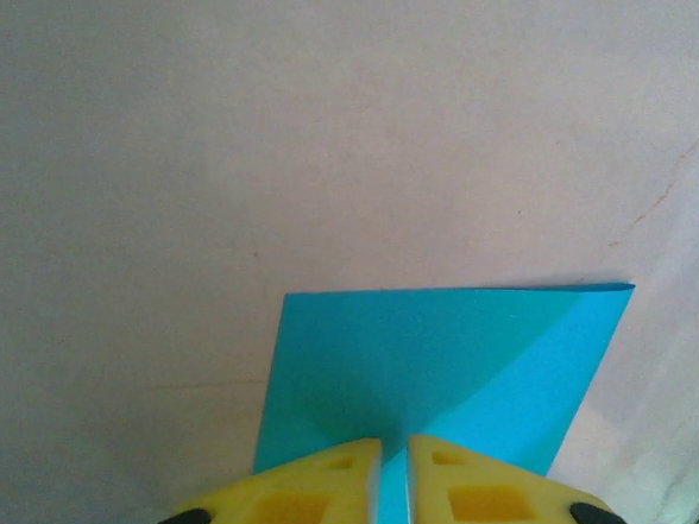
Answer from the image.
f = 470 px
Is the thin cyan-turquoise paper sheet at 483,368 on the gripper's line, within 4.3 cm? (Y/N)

Y

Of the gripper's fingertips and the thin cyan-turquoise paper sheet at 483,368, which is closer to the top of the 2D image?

the thin cyan-turquoise paper sheet at 483,368

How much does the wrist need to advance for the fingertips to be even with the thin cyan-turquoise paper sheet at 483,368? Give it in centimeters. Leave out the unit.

1.3

